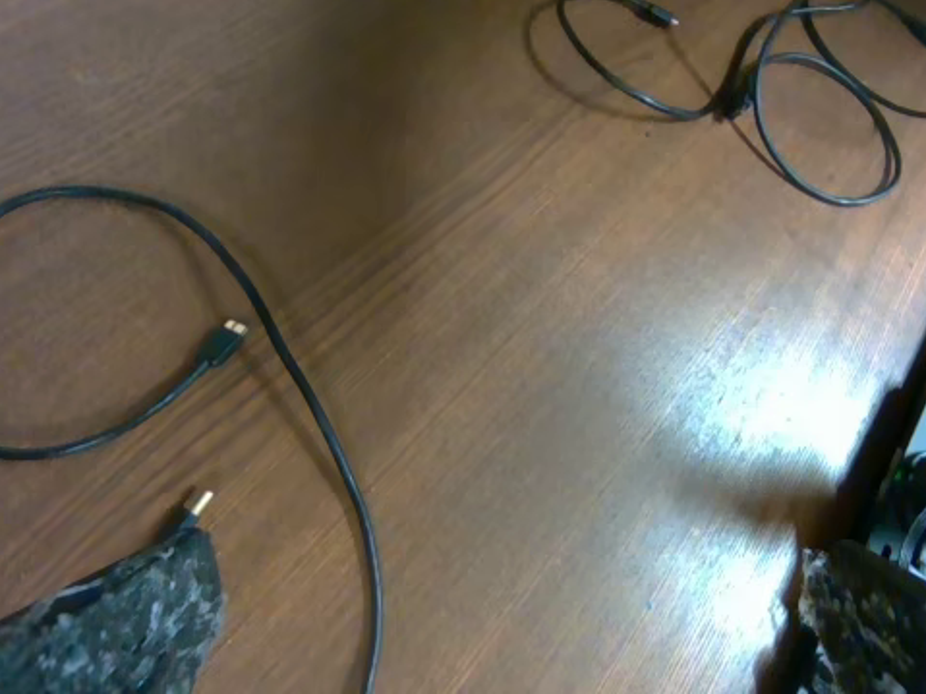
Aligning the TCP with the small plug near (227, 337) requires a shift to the left.
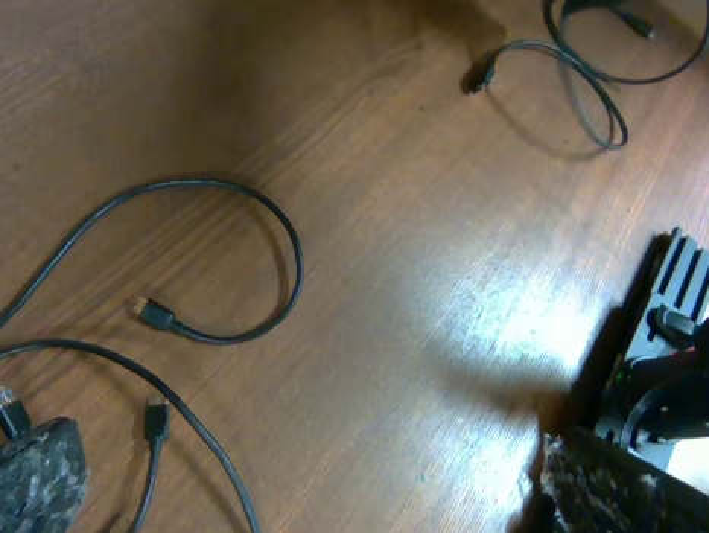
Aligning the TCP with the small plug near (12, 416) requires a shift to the left.
